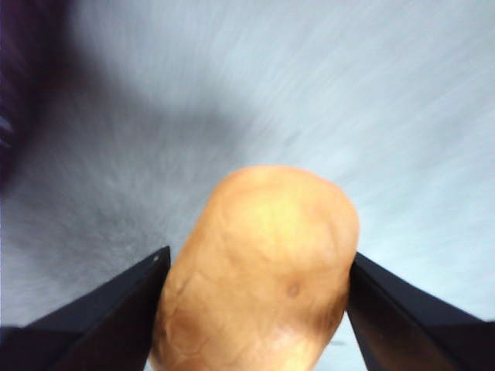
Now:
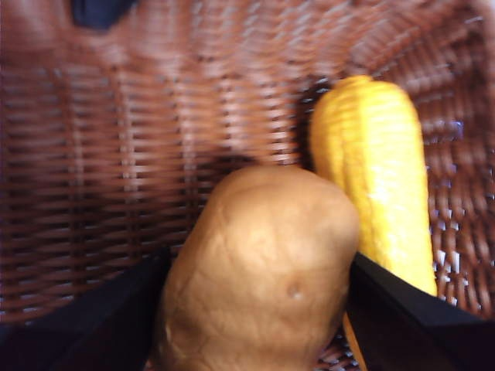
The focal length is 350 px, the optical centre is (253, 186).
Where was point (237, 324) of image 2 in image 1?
moved
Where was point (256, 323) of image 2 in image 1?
moved
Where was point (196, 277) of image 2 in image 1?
moved
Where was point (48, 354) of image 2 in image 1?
on the gripper
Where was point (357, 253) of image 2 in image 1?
on the gripper
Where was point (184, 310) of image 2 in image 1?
moved
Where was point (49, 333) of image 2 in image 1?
on the gripper
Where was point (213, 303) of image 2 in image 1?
moved
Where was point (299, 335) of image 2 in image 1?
moved
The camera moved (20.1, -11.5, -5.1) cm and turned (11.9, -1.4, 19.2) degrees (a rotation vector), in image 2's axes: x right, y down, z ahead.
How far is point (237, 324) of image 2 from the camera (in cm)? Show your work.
Same point in image 1: it moved, so can't triangulate
Depth by eye ≈ 8.9 cm
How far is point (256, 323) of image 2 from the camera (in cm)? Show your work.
Same point in image 1: it moved, so can't triangulate
Depth by eye ≈ 8.9 cm
